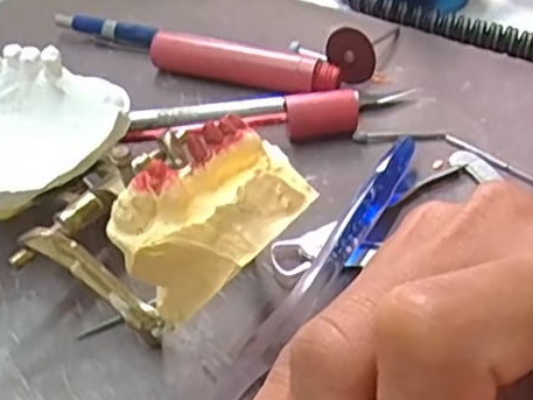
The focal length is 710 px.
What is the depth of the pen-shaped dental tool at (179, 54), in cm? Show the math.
Edges: (57, 25), (340, 79)
Physical span parallel to the image plane ~ 13.3 cm
Apparent span = sqrt((340 - 57)**2 + (79 - 25)**2) = 288 px
Distance = focal length * physical span / apparent span = 710 * 13.3 / 288 = 32.8 cm
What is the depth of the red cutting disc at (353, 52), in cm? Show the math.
Edges: (351, 27), (351, 85)
Physical span parallel to the image plane ~ 2.6 cm
Apparent span = 85 - 27 = 58 px
Distance = focal length * physical span / apparent span = 710 * 2.6 / 58 = 31.8 cm
